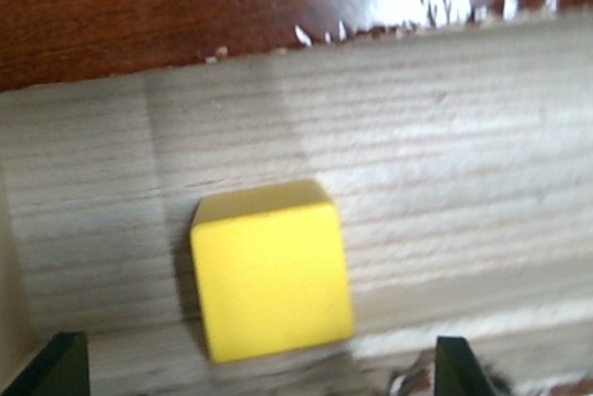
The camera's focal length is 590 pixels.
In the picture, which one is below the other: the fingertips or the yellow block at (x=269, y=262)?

the fingertips

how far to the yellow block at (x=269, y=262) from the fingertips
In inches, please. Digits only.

1.6

